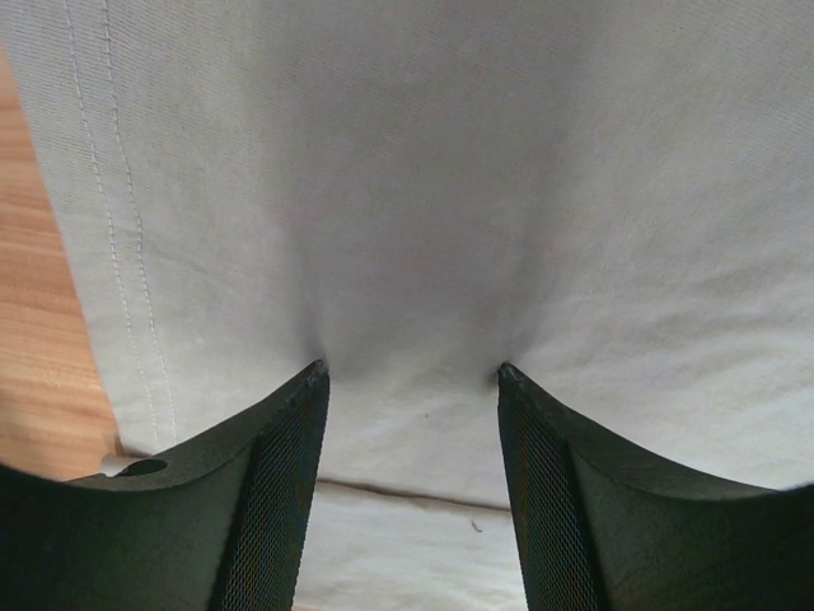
### how far left-right is the cloth at pixel (420, 194) relative to the hand
Give it in mm. Number only. Count right as positive.
2

### How far does the hand have to reach forward to get level with the cloth at pixel (420, 194) (mm)? Number only.
13

